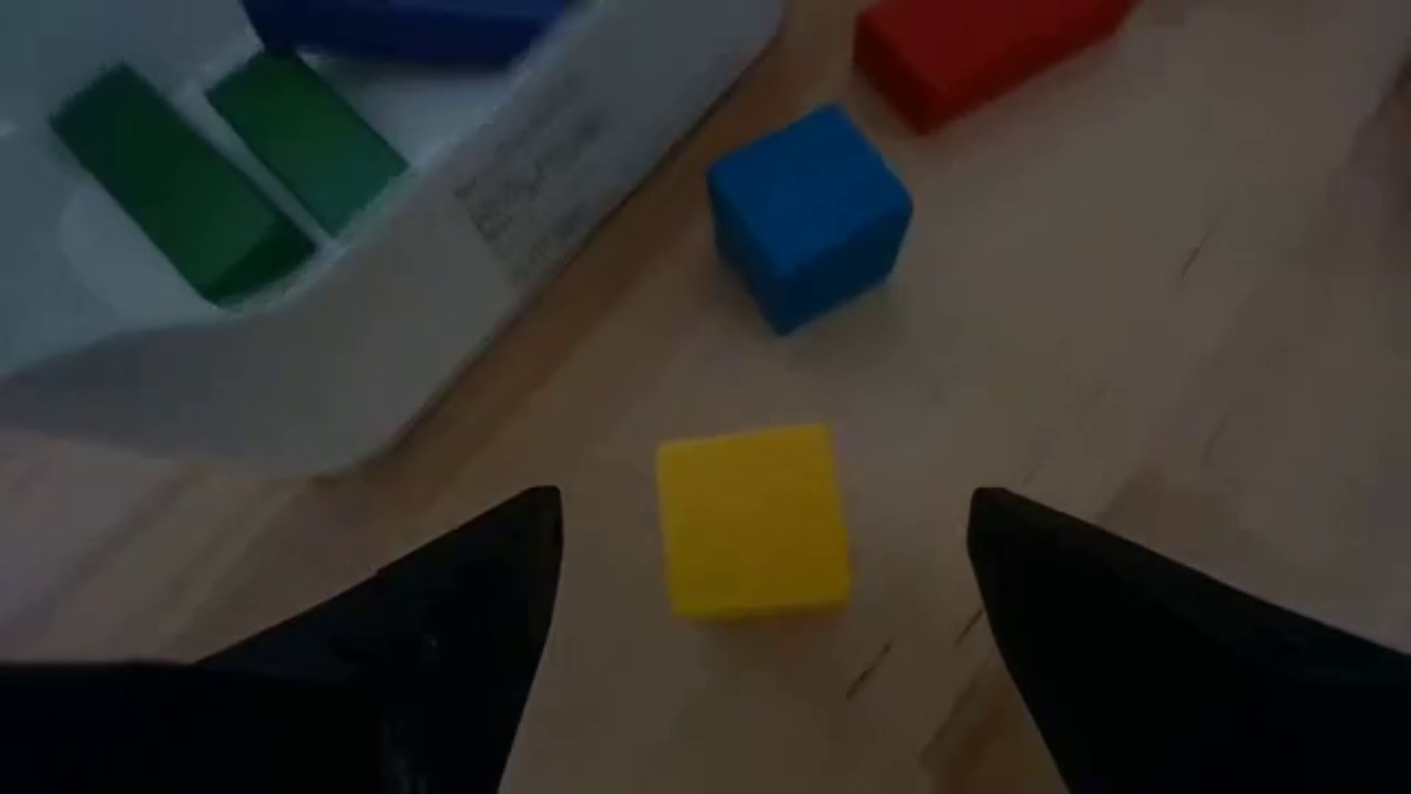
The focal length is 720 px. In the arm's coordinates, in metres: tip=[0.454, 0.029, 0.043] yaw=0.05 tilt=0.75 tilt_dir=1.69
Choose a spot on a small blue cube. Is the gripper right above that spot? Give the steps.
Small blue cube: at (810, 215)
Going straight down, the gripper lands at: (776, 537)
Gap right in the picture ≈ 0.008 m
Gap up in the picture ≈ 0.061 m
Picture right, in the arm's axes = (cos(yaw), sin(yaw)) = (cos(0.05), sin(0.05)) = (0.999, 0.050)
Picture up, in the arm's axes = (-sin(yaw), cos(yaw)) = (-0.050, 0.999)
Move = gap right · picture right + gap up · picture up = 0.008 · (0.999, 0.050) + 0.061 · (-0.050, 0.999) = (0.005, 0.061) m
Goal = tip + move = (0.454, 0.029) + (0.005, 0.061) = (0.459, 0.090) m
Distance to move = √(0.005² + 0.061²) = 0.061 m
Lined up (within 0.02 m)? 0.061 ≥ 0.02, so no
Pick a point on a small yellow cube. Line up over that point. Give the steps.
Small yellow cube: at (752, 519)
Going straight down, the gripper lands at: (776, 537)
Gap right in the picture ≈ -0.004 m
Gap up in the picture ≈ 0.003 m
Picture right, in the arm's axes = (cos(yaw), sin(yaw)) = (cos(0.05), sin(0.05)) = (0.999, 0.050)
Picture up, in the arm's axes = (-sin(yaw), cos(yaw)) = (-0.050, 0.999)
Move = gap right · picture right + gap up · picture up = -0.004 · (0.999, 0.050) + 0.003 · (-0.050, 0.999) = (-0.004, 0.003) m
Goal = tip + move = (0.454, 0.029) + (-0.004, 0.003) = (0.450, 0.032) m
Distance to move = √((-0.004)² + 0.003²) = 0.005 m
Lined up before the move (within 0.02 m)? 0.005 < 0.02, so yes
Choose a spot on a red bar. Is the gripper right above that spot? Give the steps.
Red bar: at (968, 51)
Going straight down, the gripper lands at: (776, 537)
Gap right in the picture ≈ 0.048 m
Gap up in the picture ≈ 0.112 m
Picture right, in the arm's axes = (cos(yaw), sin(yaw)) = (cos(0.05), sin(0.05)) = (0.999, 0.050)
Picture up, in the arm's axes = (-sin(yaw), cos(yaw)) = (-0.050, 0.999)
Move = gap right · picture right + gap up · picture up = 0.048 · (0.999, 0.050) + 0.112 · (-0.050, 0.999) = (0.042, 0.114) m
Goal = tip + move = (0.454, 0.029) + (0.042, 0.114) = (0.496, 0.143) m
Distance to move = √(0.042² + 0.114²) = 0.121 m
Lined up (within 0.02 m)? 0.121 ≥ 0.02, so no
